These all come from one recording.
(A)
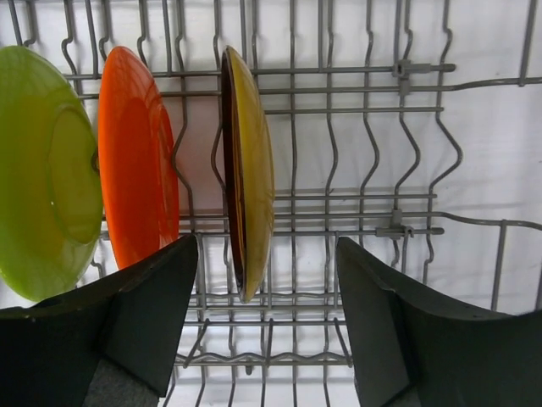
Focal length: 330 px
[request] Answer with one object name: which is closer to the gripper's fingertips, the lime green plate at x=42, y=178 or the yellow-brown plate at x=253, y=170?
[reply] the yellow-brown plate
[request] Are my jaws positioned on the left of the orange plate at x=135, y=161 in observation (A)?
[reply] no
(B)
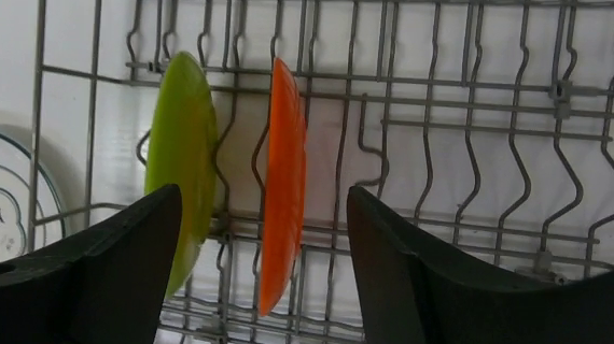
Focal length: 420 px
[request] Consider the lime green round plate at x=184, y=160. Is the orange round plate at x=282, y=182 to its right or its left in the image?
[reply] right
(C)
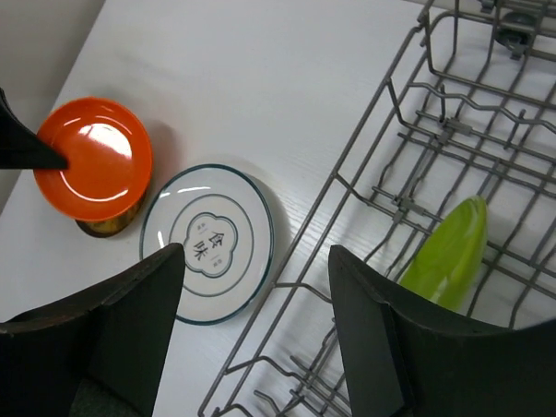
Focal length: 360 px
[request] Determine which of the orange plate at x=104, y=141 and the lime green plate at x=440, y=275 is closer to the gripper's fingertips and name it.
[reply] the lime green plate
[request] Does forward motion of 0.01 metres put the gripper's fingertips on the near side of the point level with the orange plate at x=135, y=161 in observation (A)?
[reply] yes
